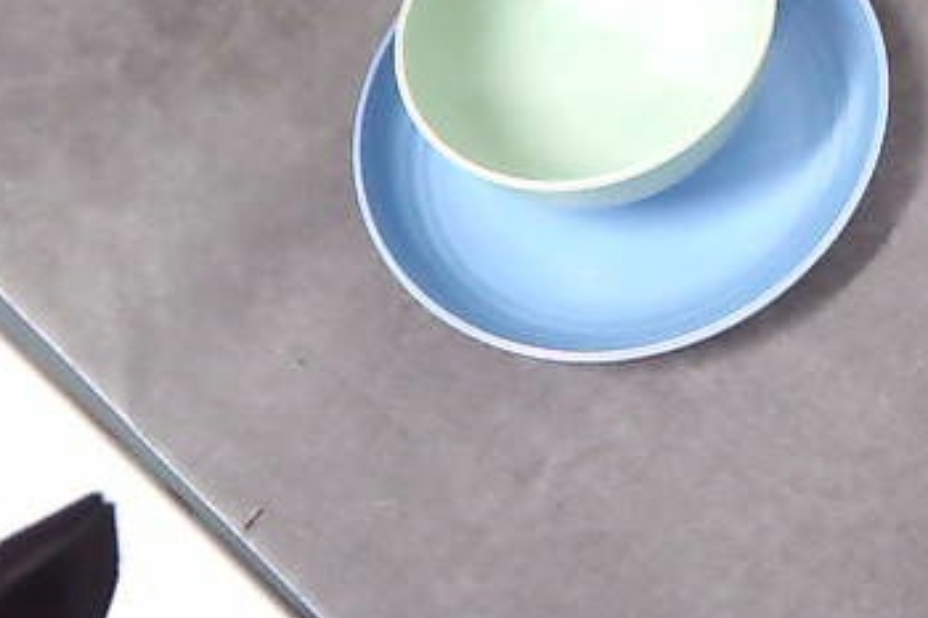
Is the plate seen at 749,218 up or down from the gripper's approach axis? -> Move the gripper down.
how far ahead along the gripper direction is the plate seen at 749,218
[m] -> 0.291 metres or so.
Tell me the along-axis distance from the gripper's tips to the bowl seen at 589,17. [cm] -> Around 36.2 centimetres forward.
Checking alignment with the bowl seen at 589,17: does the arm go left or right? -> The answer is right.
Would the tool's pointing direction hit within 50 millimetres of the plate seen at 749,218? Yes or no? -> No.
